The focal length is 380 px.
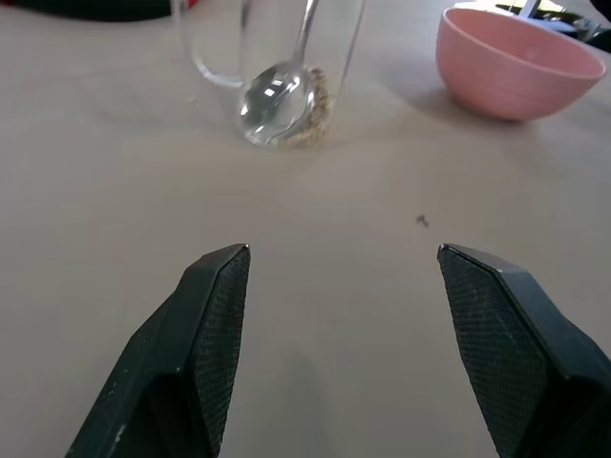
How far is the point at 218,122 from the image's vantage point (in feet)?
0.687

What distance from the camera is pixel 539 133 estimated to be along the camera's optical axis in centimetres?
29.1

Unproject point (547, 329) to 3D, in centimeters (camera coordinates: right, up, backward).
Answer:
(4.0, -1.7, -6.2)

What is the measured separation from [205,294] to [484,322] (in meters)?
0.055

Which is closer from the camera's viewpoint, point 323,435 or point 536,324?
point 536,324

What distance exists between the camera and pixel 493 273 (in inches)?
2.98

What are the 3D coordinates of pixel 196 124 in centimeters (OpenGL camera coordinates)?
(-5.9, 5.7, -20.4)

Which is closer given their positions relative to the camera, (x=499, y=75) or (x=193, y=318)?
(x=193, y=318)

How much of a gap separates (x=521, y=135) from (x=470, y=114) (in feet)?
0.132

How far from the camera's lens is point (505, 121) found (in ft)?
0.972

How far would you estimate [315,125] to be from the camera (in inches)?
8.83

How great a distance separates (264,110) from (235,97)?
22mm

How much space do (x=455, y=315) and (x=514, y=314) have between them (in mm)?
26

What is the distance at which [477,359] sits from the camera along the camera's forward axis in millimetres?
78

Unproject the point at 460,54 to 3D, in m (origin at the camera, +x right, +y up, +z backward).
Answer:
(0.113, 0.128, -0.274)

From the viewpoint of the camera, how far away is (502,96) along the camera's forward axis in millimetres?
281

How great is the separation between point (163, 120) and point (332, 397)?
0.545ft

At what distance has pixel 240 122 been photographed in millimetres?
213

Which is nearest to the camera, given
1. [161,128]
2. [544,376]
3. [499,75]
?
[544,376]

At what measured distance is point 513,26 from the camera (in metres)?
0.336

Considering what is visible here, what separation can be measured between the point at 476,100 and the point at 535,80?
41 millimetres

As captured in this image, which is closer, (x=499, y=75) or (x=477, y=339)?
(x=477, y=339)

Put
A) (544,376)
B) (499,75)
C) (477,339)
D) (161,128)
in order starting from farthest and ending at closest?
(499,75) > (161,128) > (477,339) > (544,376)
